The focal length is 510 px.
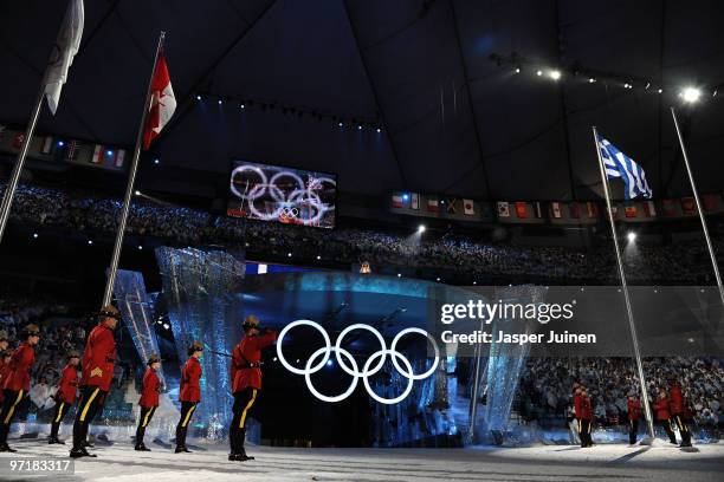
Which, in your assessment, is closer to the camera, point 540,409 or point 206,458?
point 206,458

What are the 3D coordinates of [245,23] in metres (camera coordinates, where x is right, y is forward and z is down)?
(-6.46, 28.41, -12.09)

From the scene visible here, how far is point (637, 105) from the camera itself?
111 ft

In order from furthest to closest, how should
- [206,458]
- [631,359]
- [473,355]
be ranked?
1. [631,359]
2. [473,355]
3. [206,458]

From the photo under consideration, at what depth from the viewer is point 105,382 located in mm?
7516

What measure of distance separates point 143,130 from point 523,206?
32.7 metres

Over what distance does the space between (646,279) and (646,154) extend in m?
8.95

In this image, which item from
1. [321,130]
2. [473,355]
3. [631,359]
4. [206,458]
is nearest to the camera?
[206,458]

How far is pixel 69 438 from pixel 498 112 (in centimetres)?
2960

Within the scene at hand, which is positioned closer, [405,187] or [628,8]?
[628,8]

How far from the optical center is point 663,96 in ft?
109

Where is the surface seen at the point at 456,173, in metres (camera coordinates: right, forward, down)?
(6.85, 37.34, -4.95)

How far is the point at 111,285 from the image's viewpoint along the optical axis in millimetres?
8609

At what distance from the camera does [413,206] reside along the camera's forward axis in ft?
122

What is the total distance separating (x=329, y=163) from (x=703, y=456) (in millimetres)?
28599

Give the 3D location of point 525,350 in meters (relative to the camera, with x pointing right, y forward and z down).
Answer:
(6.14, 19.20, 4.10)

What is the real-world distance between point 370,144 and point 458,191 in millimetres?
8235

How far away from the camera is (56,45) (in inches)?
320

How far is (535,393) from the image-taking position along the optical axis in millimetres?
22156

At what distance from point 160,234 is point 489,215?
2317cm

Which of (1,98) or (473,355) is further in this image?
(1,98)

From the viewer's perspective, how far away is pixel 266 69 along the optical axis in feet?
102

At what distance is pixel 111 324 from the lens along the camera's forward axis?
24.2ft
